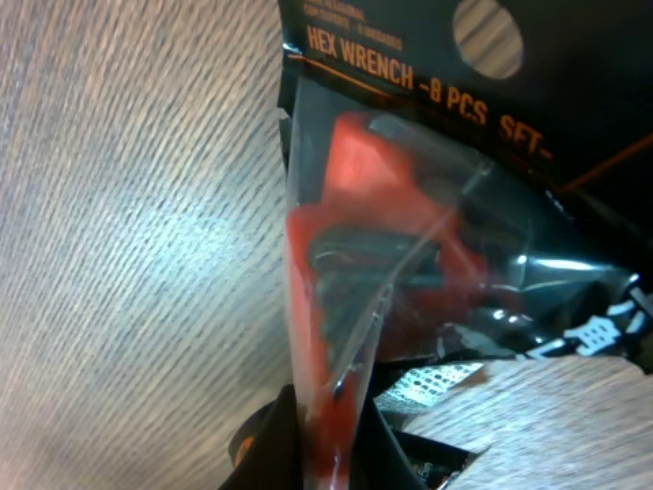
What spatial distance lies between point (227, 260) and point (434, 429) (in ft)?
0.240

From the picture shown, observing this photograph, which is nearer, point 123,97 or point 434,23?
point 434,23

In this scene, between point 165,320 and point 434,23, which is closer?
point 434,23

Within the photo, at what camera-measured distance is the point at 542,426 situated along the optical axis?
11.0 centimetres

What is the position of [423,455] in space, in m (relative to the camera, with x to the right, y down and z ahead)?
(0.028, 0.059, 0.124)

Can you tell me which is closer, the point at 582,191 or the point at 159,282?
the point at 582,191

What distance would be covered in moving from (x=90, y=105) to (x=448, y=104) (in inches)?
3.51

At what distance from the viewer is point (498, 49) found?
0.263 ft

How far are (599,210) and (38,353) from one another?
0.189 meters

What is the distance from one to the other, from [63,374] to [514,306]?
16.4 centimetres

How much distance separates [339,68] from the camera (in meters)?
0.089

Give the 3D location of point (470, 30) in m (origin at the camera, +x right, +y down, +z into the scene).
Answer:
(0.026, -0.039, 0.080)

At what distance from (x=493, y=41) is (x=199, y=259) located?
88 mm

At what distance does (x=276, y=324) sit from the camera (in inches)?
4.87

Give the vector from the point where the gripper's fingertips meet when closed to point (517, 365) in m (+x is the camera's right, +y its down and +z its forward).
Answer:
(0.046, -0.006, 0.010)

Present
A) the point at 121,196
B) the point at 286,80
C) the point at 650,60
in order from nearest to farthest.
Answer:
the point at 650,60 < the point at 286,80 < the point at 121,196

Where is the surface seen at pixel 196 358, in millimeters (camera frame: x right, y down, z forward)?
(-41, 36, 140)

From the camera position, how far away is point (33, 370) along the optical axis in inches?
6.88

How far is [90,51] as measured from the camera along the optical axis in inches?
4.17

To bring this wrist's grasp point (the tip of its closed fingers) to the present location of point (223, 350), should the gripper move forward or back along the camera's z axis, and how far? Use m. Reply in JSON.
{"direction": "forward", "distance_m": 0.040}

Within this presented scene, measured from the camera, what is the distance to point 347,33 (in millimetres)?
86

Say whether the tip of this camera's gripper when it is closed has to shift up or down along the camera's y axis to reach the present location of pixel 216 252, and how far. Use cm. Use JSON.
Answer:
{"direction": "up", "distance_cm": 3.3}

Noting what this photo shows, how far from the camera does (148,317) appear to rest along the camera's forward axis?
0.140m

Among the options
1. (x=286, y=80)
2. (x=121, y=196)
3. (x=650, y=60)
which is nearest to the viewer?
(x=650, y=60)

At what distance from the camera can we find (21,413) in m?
0.192

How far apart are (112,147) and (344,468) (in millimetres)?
97

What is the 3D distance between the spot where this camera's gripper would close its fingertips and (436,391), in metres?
0.033
